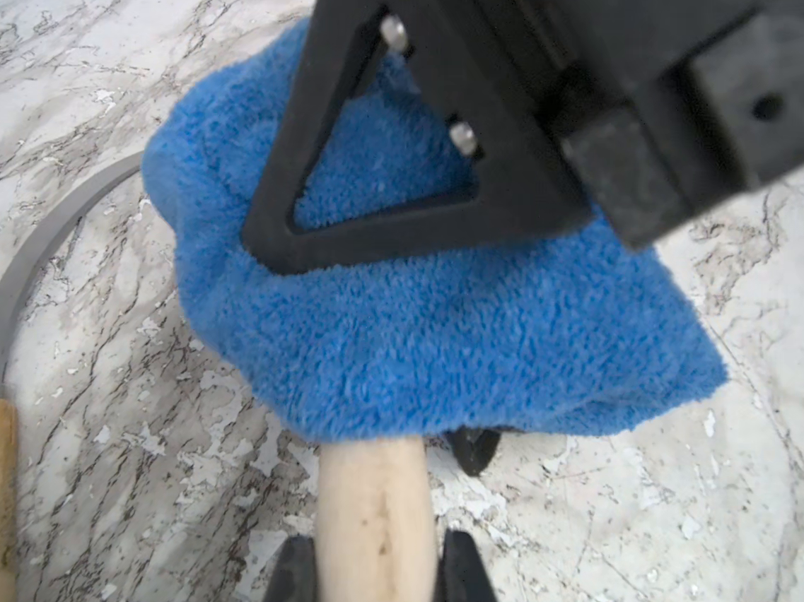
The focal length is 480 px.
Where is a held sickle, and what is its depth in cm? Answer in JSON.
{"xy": [373, 514], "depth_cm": 8.0}
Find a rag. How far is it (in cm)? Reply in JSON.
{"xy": [446, 339], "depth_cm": 9.5}
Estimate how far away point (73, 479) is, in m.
0.187
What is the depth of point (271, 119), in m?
0.111
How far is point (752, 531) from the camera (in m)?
0.167
